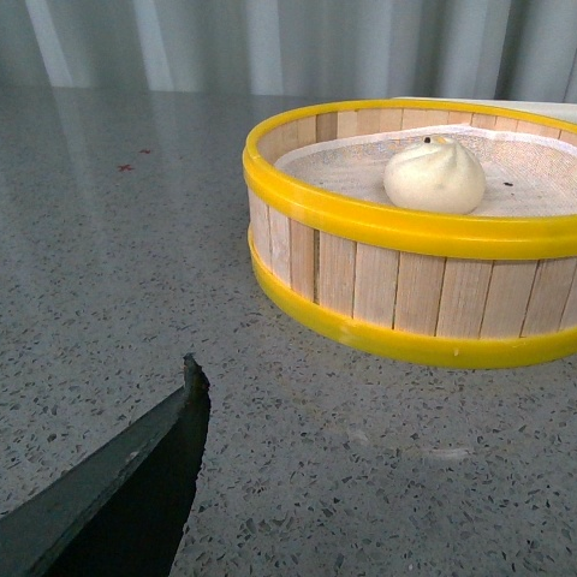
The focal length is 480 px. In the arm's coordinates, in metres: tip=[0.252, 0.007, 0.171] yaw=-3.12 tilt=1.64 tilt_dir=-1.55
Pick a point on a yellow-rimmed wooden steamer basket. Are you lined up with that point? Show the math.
Yellow-rimmed wooden steamer basket: pixel (459, 277)
Spot straight below the gripper: (388, 576)
Error right in the picture: about 0.028 m
Error up in the picture: about 0.081 m
Picture right, in the arm's axes = (cos(yaw), sin(yaw)) = (cos(-3.12), sin(-3.12)) = (-1.000, -0.022)
Picture up, in the arm's axes = (-sin(yaw), cos(yaw)) = (0.022, -1.000)
Move = error right * picture right + error up * picture up = 0.028 * (-1.000, -0.022) + 0.081 * (0.022, -1.000) = (-0.026, -0.082) m
Target = tip + move = (0.252, 0.007) + (-0.026, -0.082) = (0.226, -0.075) m
Distance to move = sqrt((-0.026)^2 + (-0.082)^2) = 0.086 m
Lined up (within 0.02 m)? 0.086 >= 0.02, so no
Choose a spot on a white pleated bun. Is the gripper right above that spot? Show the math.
White pleated bun: pixel (433, 176)
Spot straight below the gripper: (388, 576)
Error right in the picture: about 0.030 m
Error up in the picture: about 0.175 m
Picture right, in the arm's axes = (cos(yaw), sin(yaw)) = (cos(-3.12), sin(-3.12)) = (-1.000, -0.022)
Picture up, in the arm's axes = (-sin(yaw), cos(yaw)) = (0.022, -1.000)
Move = error right * picture right + error up * picture up = 0.030 * (-1.000, -0.022) + 0.175 * (0.022, -1.000) = (-0.026, -0.176) m
Target = tip + move = (0.252, 0.007) + (-0.026, -0.176) = (0.226, -0.169) m
Distance to move = sqrt((-0.026)^2 + (-0.176)^2) = 0.178 m
Lined up (within 0.02 m)? 0.178 >= 0.02, so no
